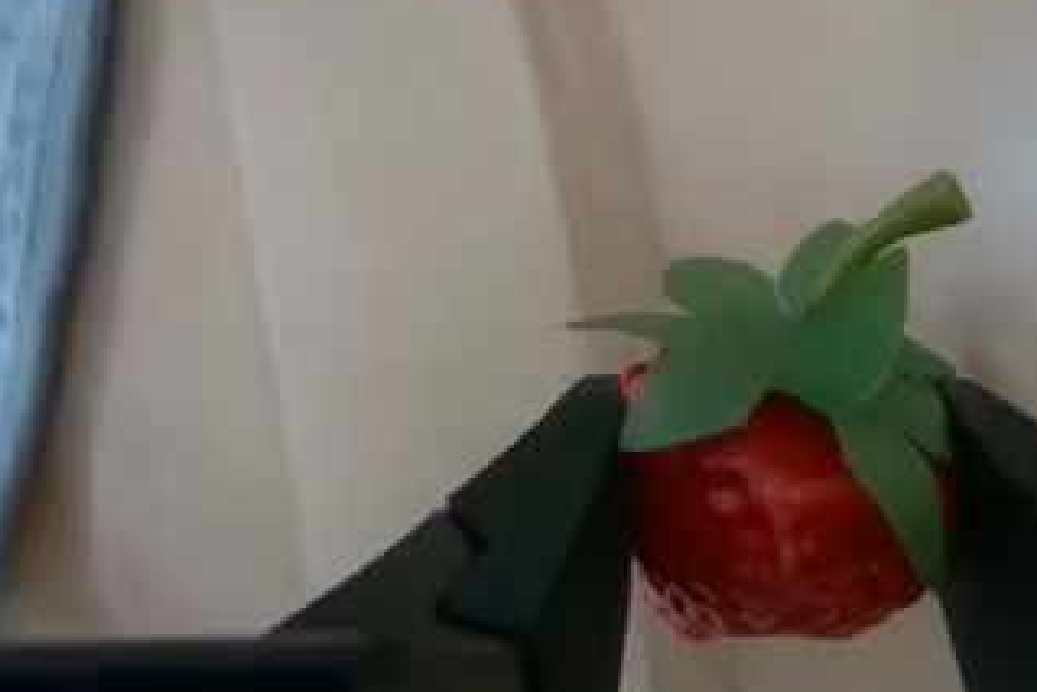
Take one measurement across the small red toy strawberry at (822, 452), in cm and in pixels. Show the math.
Physical size ≈ 3.2 cm
Opposite edges: (775, 285), (872, 625)
Size in the image = √((872 − 775)² + (625 − 285)²) = 354 px
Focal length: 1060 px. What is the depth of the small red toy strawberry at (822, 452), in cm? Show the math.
Depth = focal length × physical size / size in the image = 1060 × 3.2 / 354 = 9.6 cm
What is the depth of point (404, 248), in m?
0.166
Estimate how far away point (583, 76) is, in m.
0.162
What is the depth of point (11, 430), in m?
0.170
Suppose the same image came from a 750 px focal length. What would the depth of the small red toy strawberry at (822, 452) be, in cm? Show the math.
Depth = focal length × physical size / size in the image = 750 × 3.2 / 354 = 6.8 cm
